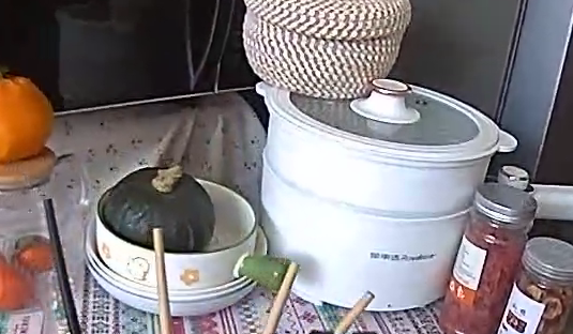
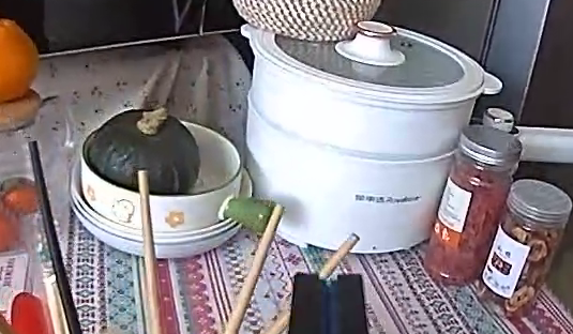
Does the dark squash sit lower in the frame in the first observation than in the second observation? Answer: Yes.
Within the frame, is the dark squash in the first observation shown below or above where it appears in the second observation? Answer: Below.
